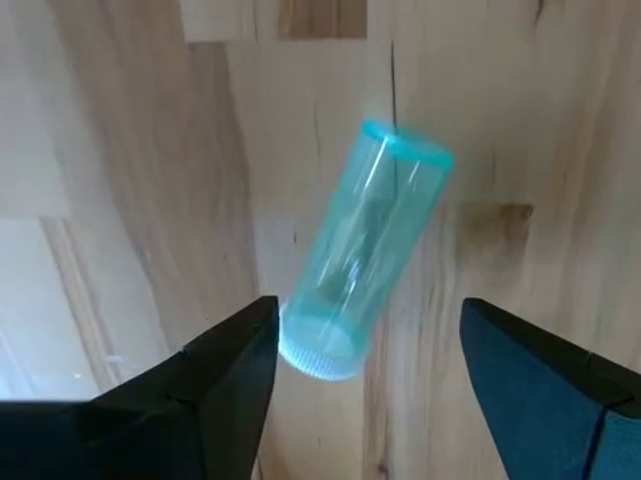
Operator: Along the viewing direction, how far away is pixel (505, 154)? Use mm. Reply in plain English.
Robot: Seen from the camera, pixel (505, 154) lies at a depth of 102 mm.
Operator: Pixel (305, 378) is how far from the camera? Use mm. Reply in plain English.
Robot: Along the camera's viewing axis, pixel (305, 378) is 140 mm out.
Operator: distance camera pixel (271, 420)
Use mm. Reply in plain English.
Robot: Pixel (271, 420) is at a depth of 151 mm.
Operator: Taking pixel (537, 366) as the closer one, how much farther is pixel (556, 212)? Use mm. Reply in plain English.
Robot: In this image, pixel (556, 212) is behind pixel (537, 366) by roughly 33 mm.
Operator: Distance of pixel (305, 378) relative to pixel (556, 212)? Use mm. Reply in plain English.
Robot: Measured point to point, pixel (556, 212) and pixel (305, 378) are 89 mm apart.
